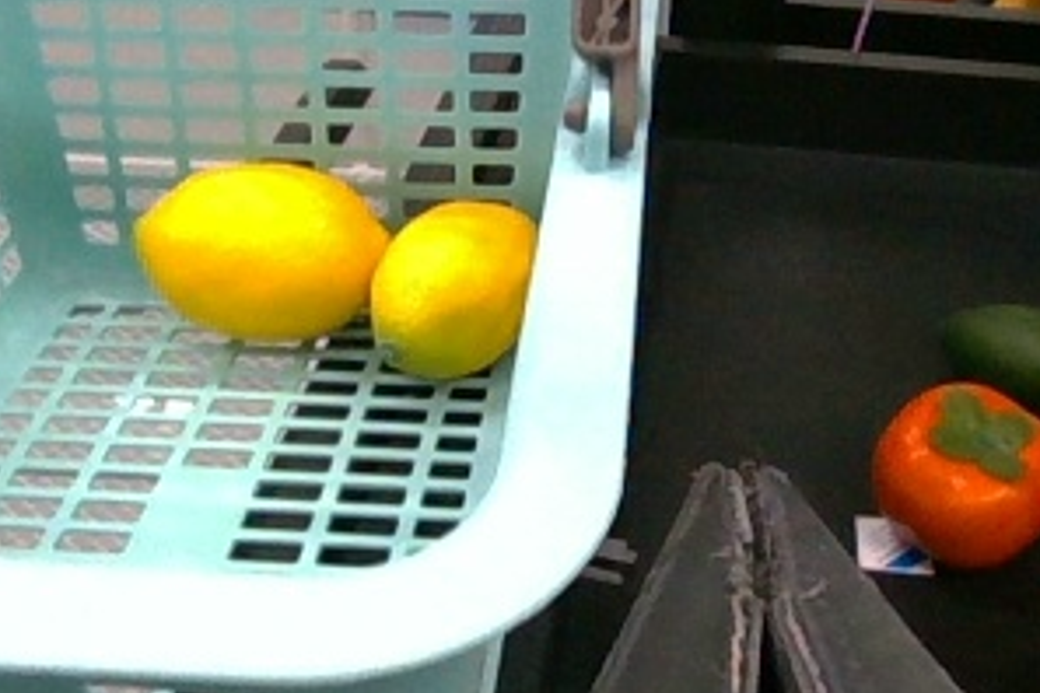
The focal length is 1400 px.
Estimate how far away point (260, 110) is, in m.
0.512
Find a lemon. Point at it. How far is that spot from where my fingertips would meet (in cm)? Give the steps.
Where the fingertips would meet: pixel (730, 513), depth ≈ 10.2 cm
Lemon: pixel (264, 253), depth ≈ 47.1 cm
Forward = object depth - fingertip depth = 47.1 - 10.2 = 36.9 cm
Right of the fingertips ≈ -12.4 cm
Down from the fingertips ≈ -1.0 cm
Total distance = √(forward² + right² + down²) = √(36.9² + (-12.4)² + (-1.0)²) = 38.9 cm
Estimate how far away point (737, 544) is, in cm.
8.7
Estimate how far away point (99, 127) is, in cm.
51.9
